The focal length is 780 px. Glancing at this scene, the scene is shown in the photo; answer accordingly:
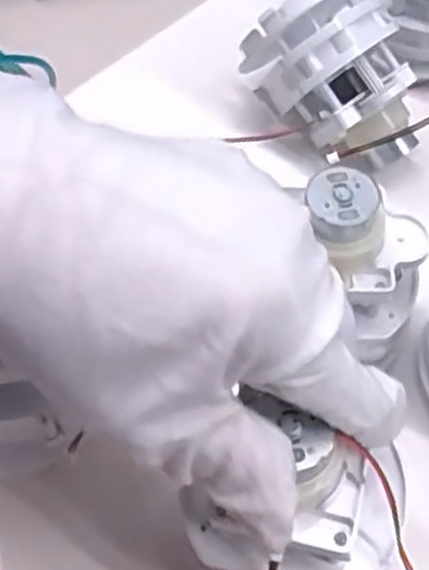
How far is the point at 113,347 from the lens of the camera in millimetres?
176

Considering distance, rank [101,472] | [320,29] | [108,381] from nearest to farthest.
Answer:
1. [108,381]
2. [101,472]
3. [320,29]

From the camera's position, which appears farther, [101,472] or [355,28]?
[355,28]

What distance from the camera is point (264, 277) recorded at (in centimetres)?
17.3

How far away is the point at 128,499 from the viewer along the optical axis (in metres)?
0.28

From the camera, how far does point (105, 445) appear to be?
11.31 inches

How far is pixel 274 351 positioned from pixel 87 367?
0.04m

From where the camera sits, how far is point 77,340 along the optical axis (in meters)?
0.18

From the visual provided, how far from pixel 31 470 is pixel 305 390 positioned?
132 millimetres

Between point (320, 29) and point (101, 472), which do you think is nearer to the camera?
point (101, 472)

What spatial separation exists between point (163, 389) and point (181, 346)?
1.2 centimetres

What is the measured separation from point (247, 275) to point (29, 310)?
0.05 meters

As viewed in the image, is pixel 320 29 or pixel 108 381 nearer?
pixel 108 381

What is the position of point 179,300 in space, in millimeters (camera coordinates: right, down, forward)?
(-7, 3, 172)

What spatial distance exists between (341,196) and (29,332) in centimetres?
11.3

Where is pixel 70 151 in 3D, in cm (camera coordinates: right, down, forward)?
(-3.3, -3.1, 18.0)

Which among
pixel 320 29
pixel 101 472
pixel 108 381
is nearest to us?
pixel 108 381

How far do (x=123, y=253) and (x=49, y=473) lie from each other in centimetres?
13.6

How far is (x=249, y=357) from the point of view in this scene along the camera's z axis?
0.582 ft

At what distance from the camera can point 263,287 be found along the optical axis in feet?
0.56

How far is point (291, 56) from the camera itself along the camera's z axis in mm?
320

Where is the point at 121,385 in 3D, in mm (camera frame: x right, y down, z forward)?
(-21, 22, 180)

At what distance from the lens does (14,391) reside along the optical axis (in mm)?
263
